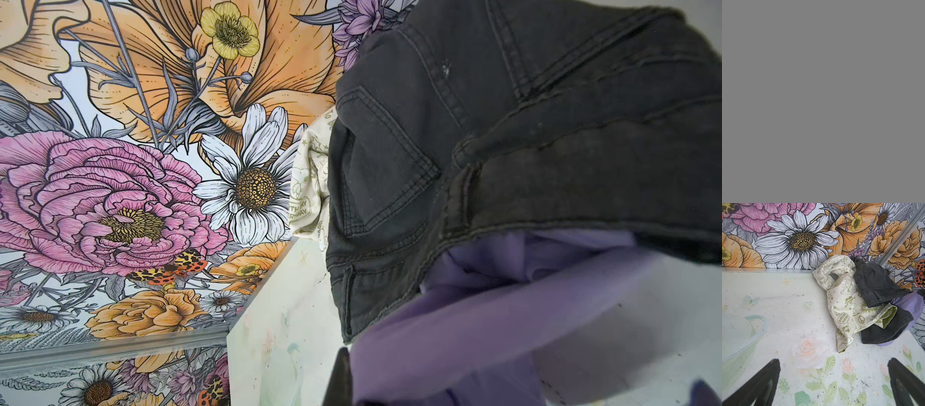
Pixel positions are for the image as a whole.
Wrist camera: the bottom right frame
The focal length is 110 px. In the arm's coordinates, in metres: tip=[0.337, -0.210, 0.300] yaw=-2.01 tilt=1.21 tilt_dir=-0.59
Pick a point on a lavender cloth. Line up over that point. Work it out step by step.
Lavender cloth: pixel (908, 303)
Going straight down, the gripper lands at: (791, 395)
Offset right in the picture ≈ 0.298 m
Offset up in the picture ≈ 0.216 m
Picture right, in the arm's axes = (cos(yaw), sin(yaw)) = (cos(-2.01), sin(-2.01)) = (-0.425, -0.905)
Picture up, in the arm's axes = (-sin(yaw), cos(yaw)) = (0.905, -0.425)
Move = offset right × picture right + offset up × picture up = 0.298 × (-0.425, -0.905) + 0.216 × (0.905, -0.425) = (0.069, -0.361) m
Target = tip + move = (0.337, -0.210) + (0.069, -0.361) = (0.406, -0.571) m
Distance to move = √(0.069² + (-0.361)²) = 0.368 m
Lined up before the move (within 0.02 m)? 0.368 ≥ 0.02, so no
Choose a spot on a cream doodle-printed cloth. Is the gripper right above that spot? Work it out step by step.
Cream doodle-printed cloth: pixel (845, 301)
Going straight down, the gripper lands at: (791, 395)
Offset right in the picture ≈ 0.129 m
Offset up in the picture ≈ 0.267 m
Picture right, in the arm's axes = (cos(yaw), sin(yaw)) = (cos(-2.01), sin(-2.01)) = (-0.425, -0.905)
Picture up, in the arm's axes = (-sin(yaw), cos(yaw)) = (0.905, -0.425)
Move = offset right × picture right + offset up × picture up = 0.129 × (-0.425, -0.905) + 0.267 × (0.905, -0.425) = (0.187, -0.230) m
Target = tip + move = (0.337, -0.210) + (0.187, -0.230) = (0.524, -0.440) m
Distance to move = √(0.187² + (-0.230)²) = 0.296 m
Lined up (within 0.02 m)? 0.296 ≥ 0.02, so no
